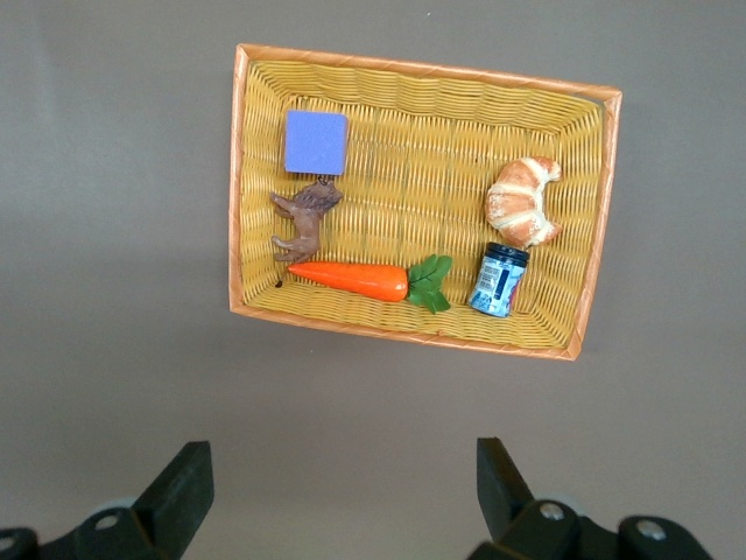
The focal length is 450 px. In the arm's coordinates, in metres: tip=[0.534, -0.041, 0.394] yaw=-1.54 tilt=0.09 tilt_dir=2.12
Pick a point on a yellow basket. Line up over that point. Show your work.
Yellow basket: pixel (424, 69)
Spot straight below the gripper: (387, 283)
Offset right in the picture ~ 0.041 m
Offset up in the picture ~ 0.221 m
Picture right, in the arm's axes = (cos(yaw), sin(yaw)) = (cos(-1.54), sin(-1.54)) = (0.031, -1.000)
Picture up, in the arm's axes = (-sin(yaw), cos(yaw)) = (1.000, 0.031)
Move = offset right * picture right + offset up * picture up = 0.041 * (0.031, -1.000) + 0.221 * (1.000, 0.031) = (0.222, -0.034) m
New position = tip + move = (0.534, -0.041) + (0.222, -0.034) = (0.756, -0.075) m
Length of the move = sqrt(0.222**2 + (-0.034)**2) = 0.225 m
Lined up to begin with (within 0.02 m)? 0.225 >= 0.02, so no
